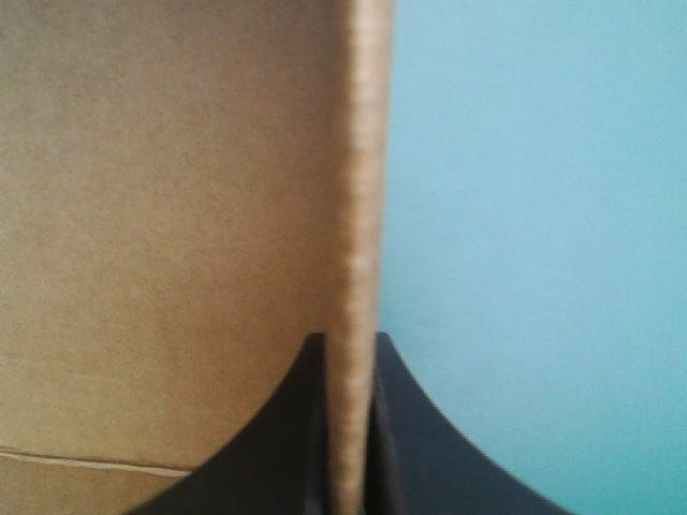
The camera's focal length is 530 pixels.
**Question:** what depth is the point at (642,71) at
1: 315 mm 2: 174 mm
**Answer:** 1: 315 mm

**Question:** Tell me the distance from the viewpoint to the point at (461,223).
1: 588 mm 2: 310 mm 3: 163 mm 4: 86 mm
**Answer:** 2: 310 mm

**Question:** i need the depth for the point at (575,259)
1: 461 mm 2: 309 mm
**Answer:** 2: 309 mm

**Question:** Less than 170 mm between the lens and the point at (598,327)?
1: Yes 2: No
**Answer:** 2: No

